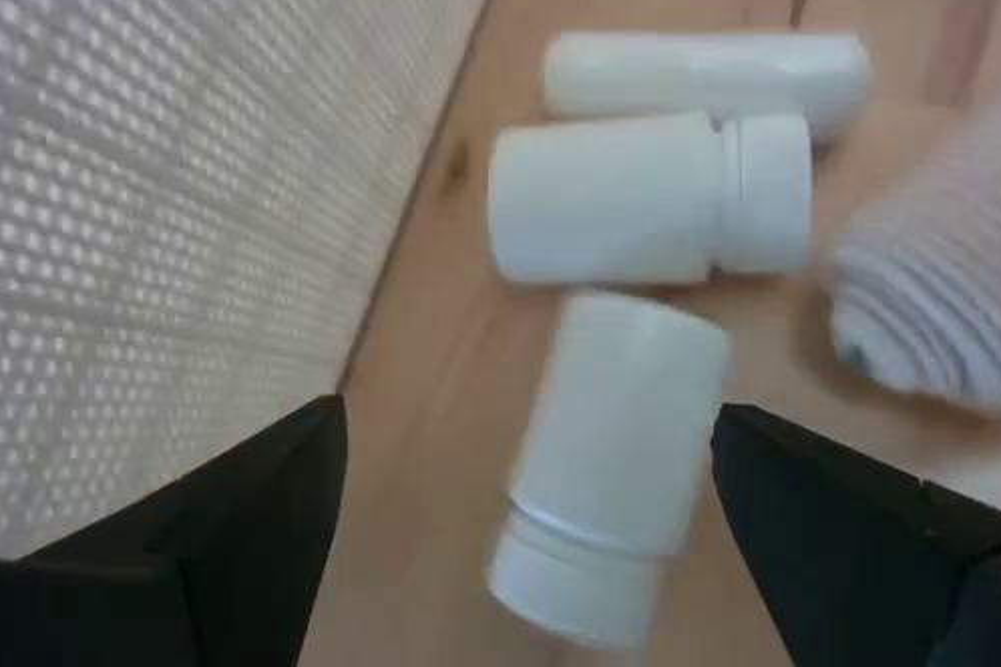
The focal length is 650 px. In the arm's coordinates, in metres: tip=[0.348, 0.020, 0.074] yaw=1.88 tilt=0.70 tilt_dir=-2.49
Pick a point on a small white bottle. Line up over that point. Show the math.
Small white bottle: pixel (612, 459)
Where the gripper would land: (561, 446)
Offset right in the image: about 0.011 m
Offset up in the image: about -0.002 m
Image right, in the arm's axes = (cos(yaw), sin(yaw)) = (cos(1.88), sin(1.88)) = (-0.304, 0.953)
Image up, in the arm's axes = (-sin(yaw), cos(yaw)) = (-0.953, -0.304)
Move = offset right * image right + offset up * image up = 0.011 * (-0.304, 0.953) + (-0.002) * (-0.953, -0.304) = (-0.001, 0.011) m
New position = tip + move = (0.348, 0.020) + (-0.001, 0.011) = (0.347, 0.031) m
Length of the move = sqrt((-0.001)^2 + 0.011^2) = 0.011 m
Lined up to begin with (within 0.02 m)? 0.011 < 0.02, so yes
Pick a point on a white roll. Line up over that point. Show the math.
White roll: pixel (704, 75)
Where the gripper would land: (561, 446)
Offset right in the image: about 0.040 m
Offset up in the image: about 0.088 m
Image right, in the arm's axes = (cos(yaw), sin(yaw)) = (cos(1.88), sin(1.88)) = (-0.304, 0.953)
Image up, in the arm's axes = (-sin(yaw), cos(yaw)) = (-0.953, -0.304)
Move = offset right * image right + offset up * image up = 0.040 * (-0.304, 0.953) + 0.088 * (-0.953, -0.304) = (-0.096, 0.011) m
New position = tip + move = (0.348, 0.020) + (-0.096, 0.011) = (0.252, 0.031) m
Length of the move = sqrt((-0.096)^2 + 0.011^2) = 0.097 m
Lined up to begin with (within 0.02 m)? 0.097 >= 0.02, so no
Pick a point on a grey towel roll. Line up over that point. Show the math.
Grey towel roll: pixel (999, 288)
Where the gripper would land: (561, 446)
Offset right in the image: about 0.084 m
Offset up in the image: about 0.024 m
Image right, in the arm's axes = (cos(yaw), sin(yaw)) = (cos(1.88), sin(1.88)) = (-0.304, 0.953)
Image up, in the arm's axes = (-sin(yaw), cos(yaw)) = (-0.953, -0.304)
Move = offset right * image right + offset up * image up = 0.084 * (-0.304, 0.953) + 0.024 * (-0.953, -0.304) = (-0.048, 0.073) m
New position = tip + move = (0.348, 0.020) + (-0.048, 0.073) = (0.300, 0.093) m
Length of the move = sqrt((-0.048)^2 + 0.073^2) = 0.087 m
Lined up to begin with (within 0.02 m)? 0.087 >= 0.02, so no
